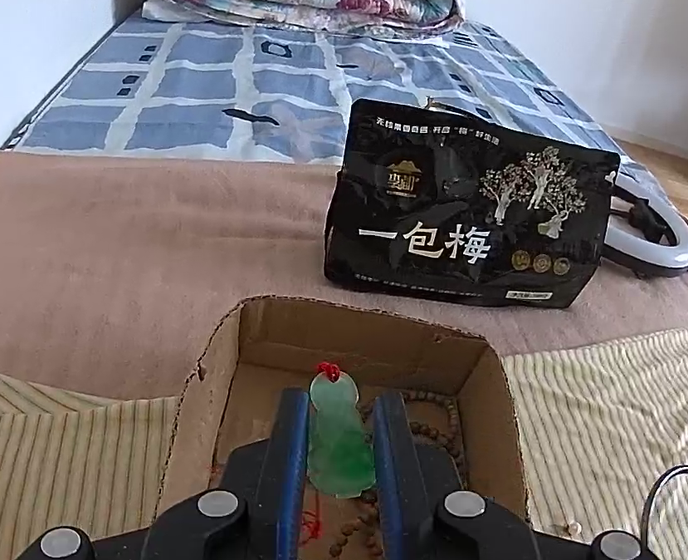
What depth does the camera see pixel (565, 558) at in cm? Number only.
7
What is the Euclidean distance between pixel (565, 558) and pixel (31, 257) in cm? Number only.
42
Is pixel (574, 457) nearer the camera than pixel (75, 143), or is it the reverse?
pixel (574, 457)
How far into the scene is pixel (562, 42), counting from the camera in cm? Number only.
155
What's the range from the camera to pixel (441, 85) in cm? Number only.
88
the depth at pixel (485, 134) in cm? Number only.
37
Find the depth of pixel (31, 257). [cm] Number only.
37
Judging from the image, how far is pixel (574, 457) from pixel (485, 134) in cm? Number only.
25
